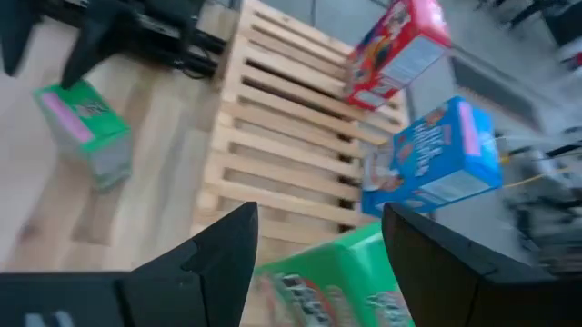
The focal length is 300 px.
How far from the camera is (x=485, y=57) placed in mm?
3192

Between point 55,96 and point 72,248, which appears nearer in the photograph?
point 55,96

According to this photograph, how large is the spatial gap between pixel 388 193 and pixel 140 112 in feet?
1.200

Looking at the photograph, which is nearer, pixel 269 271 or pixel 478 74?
pixel 269 271

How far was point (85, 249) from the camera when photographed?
33.1 centimetres

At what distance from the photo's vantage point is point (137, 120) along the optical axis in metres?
0.420

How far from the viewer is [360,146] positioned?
1.121 feet

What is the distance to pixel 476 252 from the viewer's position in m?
0.066

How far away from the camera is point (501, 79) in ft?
10.372

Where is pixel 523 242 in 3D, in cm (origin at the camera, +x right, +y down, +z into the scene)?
(179.2, 60.2, 226.4)

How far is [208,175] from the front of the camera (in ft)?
0.814

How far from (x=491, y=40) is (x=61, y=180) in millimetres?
4398

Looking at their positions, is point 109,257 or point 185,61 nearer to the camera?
point 109,257

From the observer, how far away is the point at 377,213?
295 mm

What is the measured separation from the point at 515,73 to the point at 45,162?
4361 mm

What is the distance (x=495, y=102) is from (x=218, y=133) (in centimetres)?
336.5

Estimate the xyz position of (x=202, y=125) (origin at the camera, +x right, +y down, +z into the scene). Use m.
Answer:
(-0.148, -0.065, 0.469)
